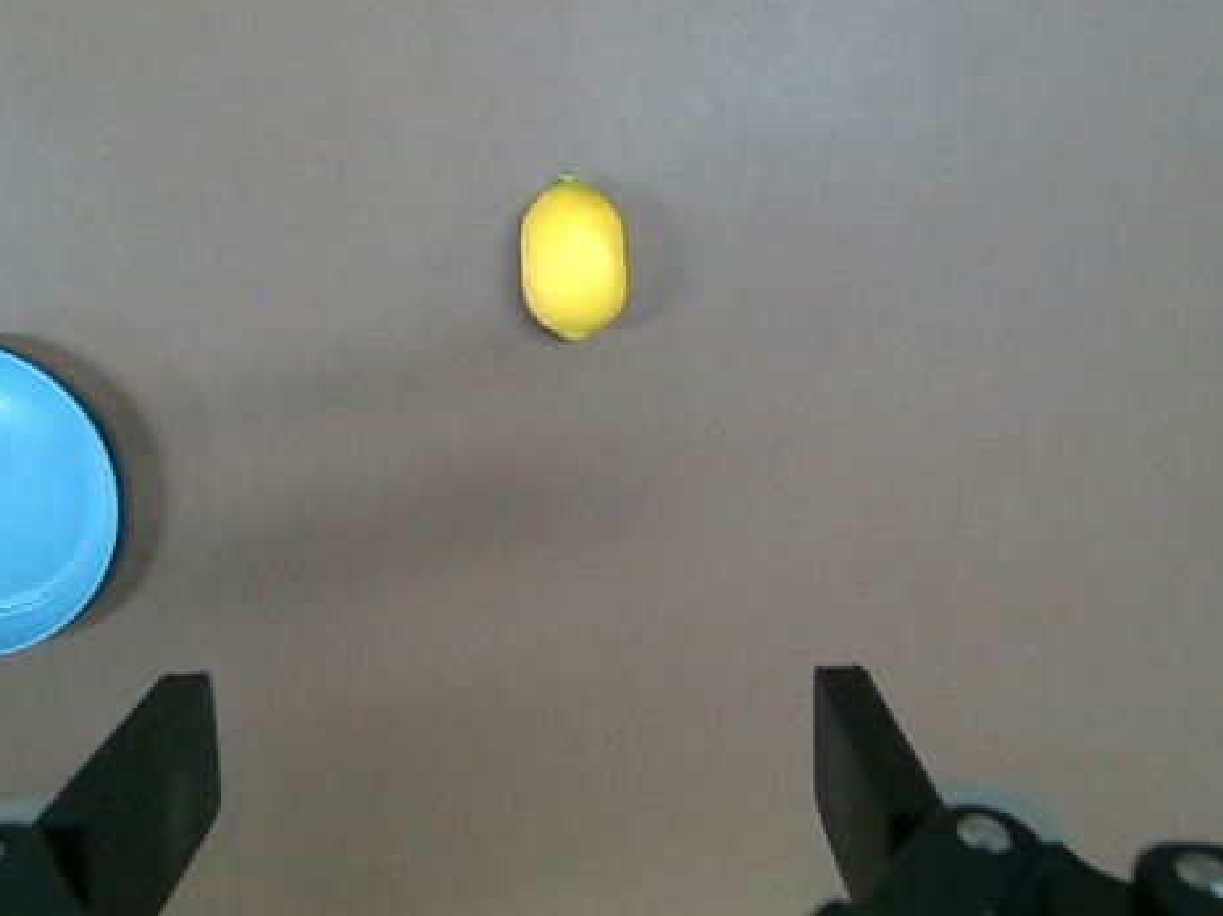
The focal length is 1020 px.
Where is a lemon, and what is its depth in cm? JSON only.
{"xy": [574, 259], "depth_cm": 55.0}
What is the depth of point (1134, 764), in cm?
63.8
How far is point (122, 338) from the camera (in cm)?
62.1
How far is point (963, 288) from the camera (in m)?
0.602
